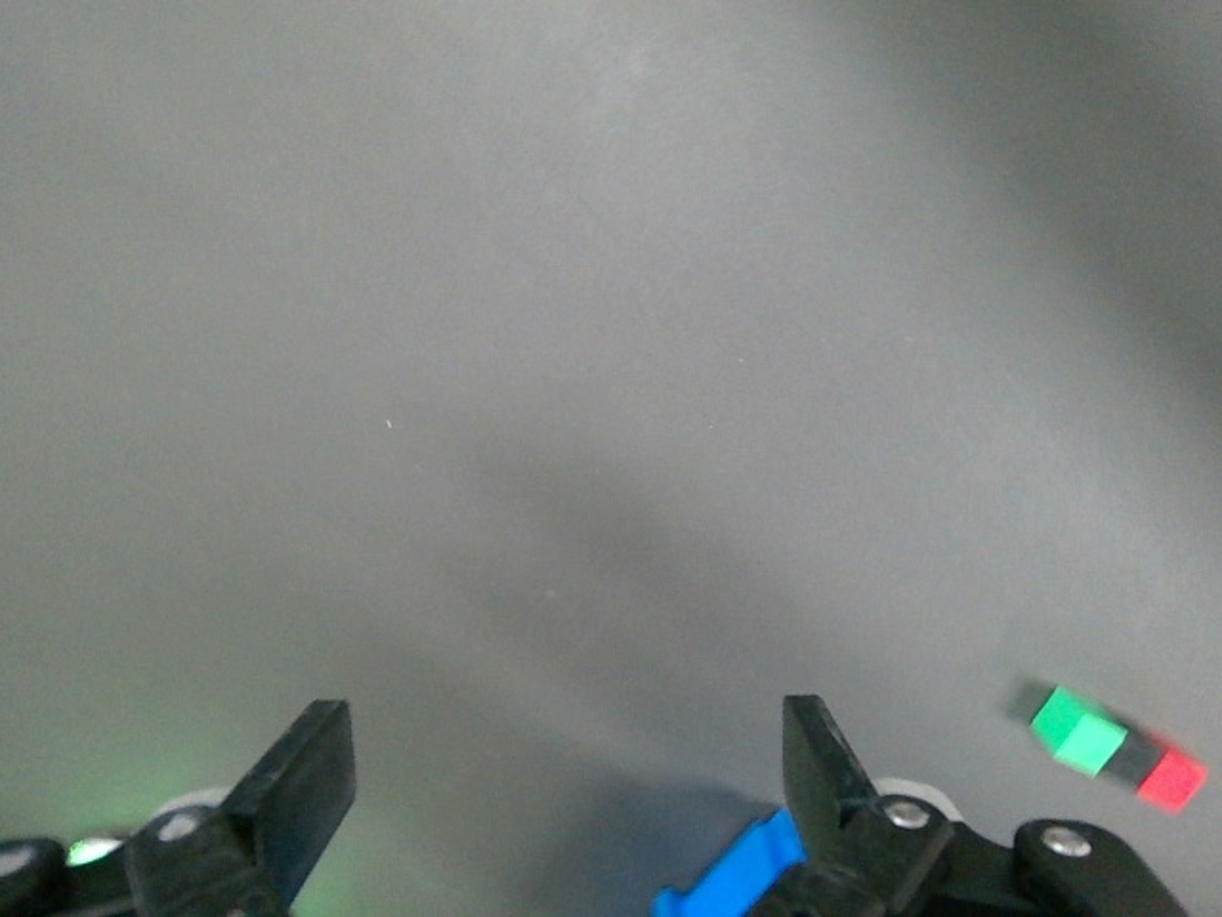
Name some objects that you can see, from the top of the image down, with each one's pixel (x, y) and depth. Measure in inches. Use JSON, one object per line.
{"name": "green cube", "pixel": [1075, 730], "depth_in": 20.6}
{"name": "red cube", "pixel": [1177, 776], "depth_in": 21.1}
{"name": "blue plastic object", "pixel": [768, 847], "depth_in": 21.4}

